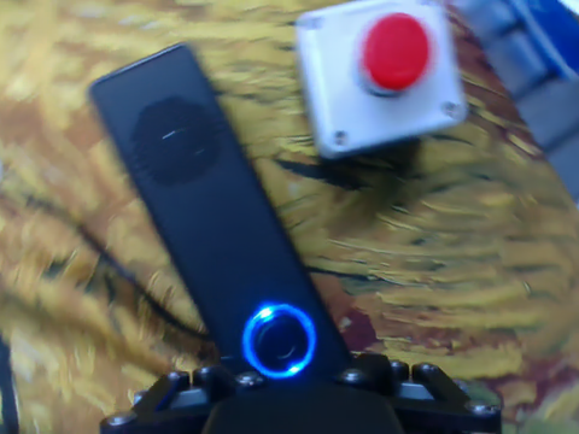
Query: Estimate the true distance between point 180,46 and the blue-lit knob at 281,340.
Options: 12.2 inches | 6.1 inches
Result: 6.1 inches
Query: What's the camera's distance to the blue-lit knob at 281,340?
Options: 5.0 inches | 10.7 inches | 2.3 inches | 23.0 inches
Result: 10.7 inches
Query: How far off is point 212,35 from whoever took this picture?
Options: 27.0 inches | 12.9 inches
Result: 12.9 inches
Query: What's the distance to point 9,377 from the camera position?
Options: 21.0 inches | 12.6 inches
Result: 12.6 inches
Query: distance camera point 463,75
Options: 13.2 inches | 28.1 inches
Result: 13.2 inches
